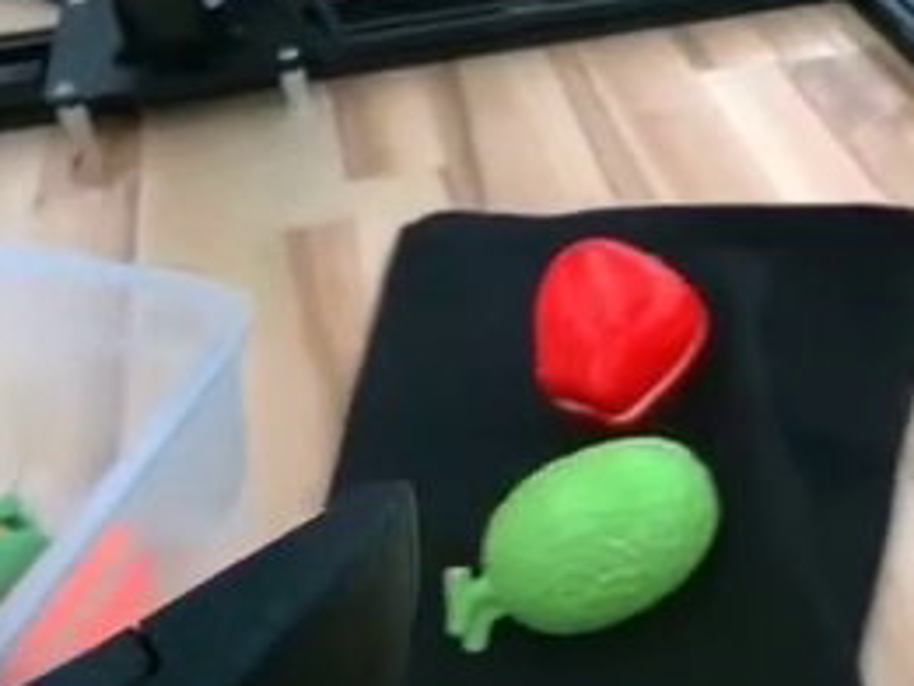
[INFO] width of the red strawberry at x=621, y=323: 0.055 m
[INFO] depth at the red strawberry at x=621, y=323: 0.374 m
